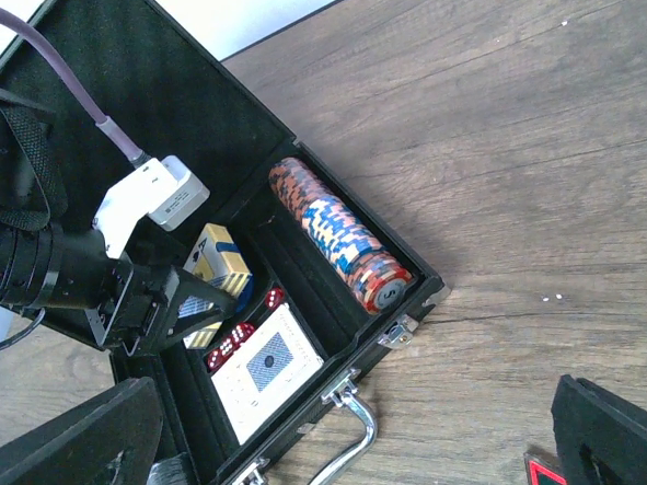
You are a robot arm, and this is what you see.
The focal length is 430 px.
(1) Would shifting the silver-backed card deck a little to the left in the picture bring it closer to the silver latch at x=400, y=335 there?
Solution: no
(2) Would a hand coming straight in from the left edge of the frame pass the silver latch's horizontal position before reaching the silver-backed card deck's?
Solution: no
